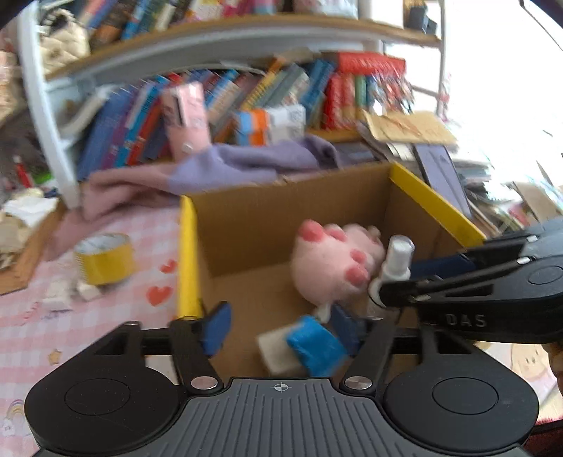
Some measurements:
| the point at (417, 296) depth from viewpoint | 13.3 centimeters |
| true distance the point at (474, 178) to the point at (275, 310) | 47.4 centimeters |
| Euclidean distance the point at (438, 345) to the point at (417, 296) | 5.8 centimeters |
